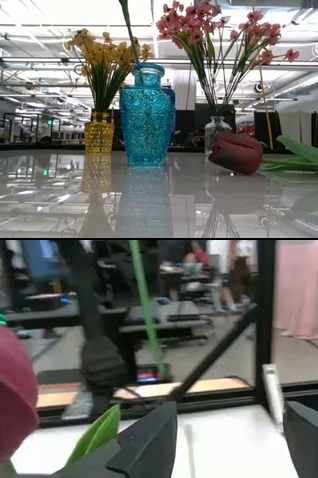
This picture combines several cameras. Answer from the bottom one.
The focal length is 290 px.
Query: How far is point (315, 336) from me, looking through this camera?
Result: 3.7 meters
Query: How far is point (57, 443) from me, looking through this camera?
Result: 0.6 meters
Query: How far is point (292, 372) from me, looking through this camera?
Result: 2.8 meters
